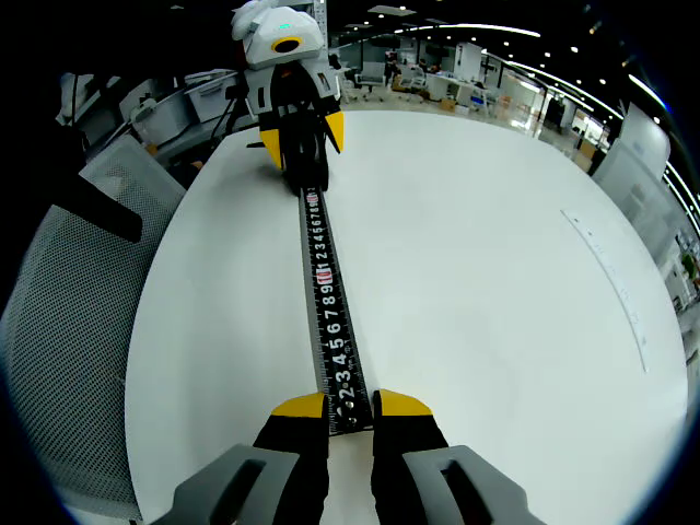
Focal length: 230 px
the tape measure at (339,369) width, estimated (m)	0.026
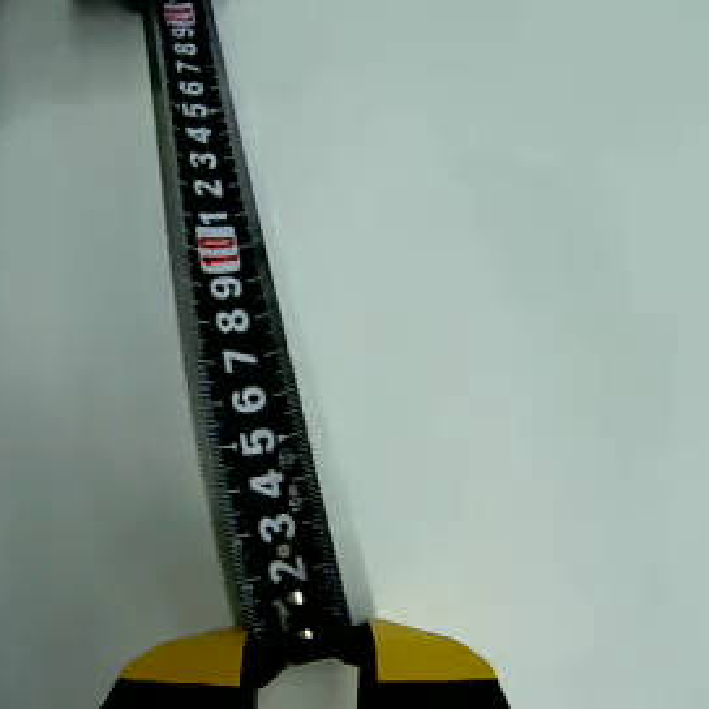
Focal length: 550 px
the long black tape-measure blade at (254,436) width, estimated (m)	0.023
